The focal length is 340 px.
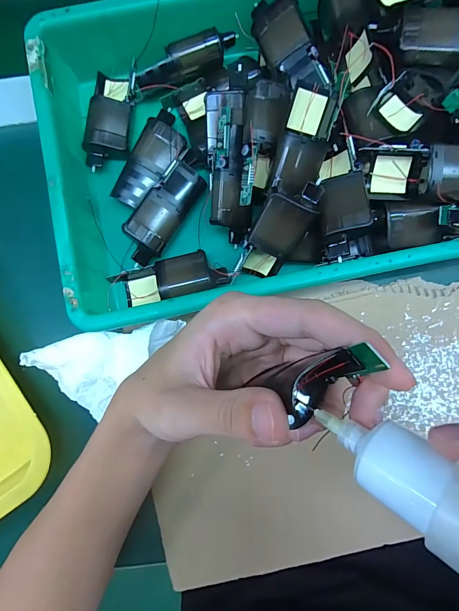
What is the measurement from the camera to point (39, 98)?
0.833 ft

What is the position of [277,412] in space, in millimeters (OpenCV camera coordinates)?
(16, 36, 116)

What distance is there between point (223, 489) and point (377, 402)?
19.0 centimetres

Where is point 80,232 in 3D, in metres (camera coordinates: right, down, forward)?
(-0.113, -0.056, 0.261)

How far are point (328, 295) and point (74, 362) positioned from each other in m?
0.217

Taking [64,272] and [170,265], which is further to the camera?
[170,265]

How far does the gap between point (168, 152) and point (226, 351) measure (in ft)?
0.657

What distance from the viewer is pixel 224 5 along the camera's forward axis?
0.275m

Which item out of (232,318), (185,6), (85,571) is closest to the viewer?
(232,318)

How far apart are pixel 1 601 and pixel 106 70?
41.6 cm

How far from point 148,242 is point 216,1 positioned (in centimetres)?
19.8

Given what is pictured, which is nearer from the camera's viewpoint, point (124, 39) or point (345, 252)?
point (345, 252)

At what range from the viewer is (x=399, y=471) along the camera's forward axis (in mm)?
101

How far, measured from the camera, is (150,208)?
277 millimetres

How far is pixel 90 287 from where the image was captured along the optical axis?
0.261m

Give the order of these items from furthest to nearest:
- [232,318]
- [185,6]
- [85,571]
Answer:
[185,6] → [85,571] → [232,318]

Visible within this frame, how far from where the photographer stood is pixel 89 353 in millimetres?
279

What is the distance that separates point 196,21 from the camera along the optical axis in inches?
10.94

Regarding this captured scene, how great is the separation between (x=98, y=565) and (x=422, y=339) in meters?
0.294

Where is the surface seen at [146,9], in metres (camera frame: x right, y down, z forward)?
(-0.064, -0.227, 0.263)

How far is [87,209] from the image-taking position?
0.282 metres

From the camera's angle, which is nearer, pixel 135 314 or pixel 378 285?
pixel 135 314

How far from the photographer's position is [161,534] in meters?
0.279
